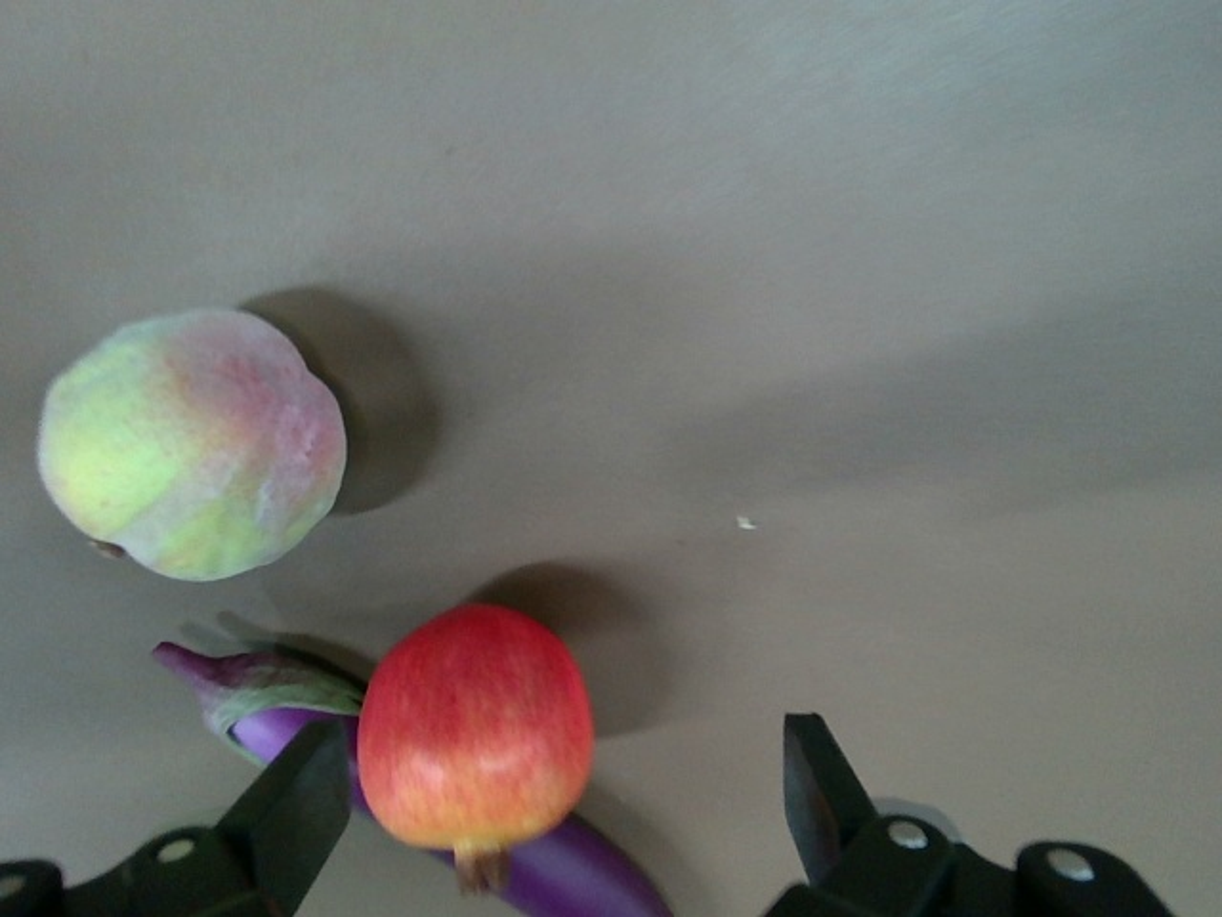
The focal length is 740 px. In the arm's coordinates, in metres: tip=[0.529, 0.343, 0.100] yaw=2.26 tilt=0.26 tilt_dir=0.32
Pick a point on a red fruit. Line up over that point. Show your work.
Red fruit: at (478, 725)
Where the gripper would land: (609, 531)
Gap right in the image ≈ -0.035 m
Gap up in the image ≈ -0.040 m
Image right, in the arm's axes = (cos(yaw), sin(yaw)) = (cos(2.26), sin(2.26)) = (-0.636, 0.772)
Image up, in the arm's axes = (-sin(yaw), cos(yaw)) = (-0.772, -0.636)
Move = gap right × image right + gap up × image up = -0.035 × (-0.636, 0.772) + (-0.040) × (-0.772, -0.636) = (0.053, -0.002) m
New position = tip + move = (0.529, 0.343) + (0.053, -0.002) = (0.582, 0.341) m
Length of the move = √(0.053² + (-0.002)²) = 0.053 m
Lined up already (within 0.02 m)? 0.053 ≥ 0.02, so no
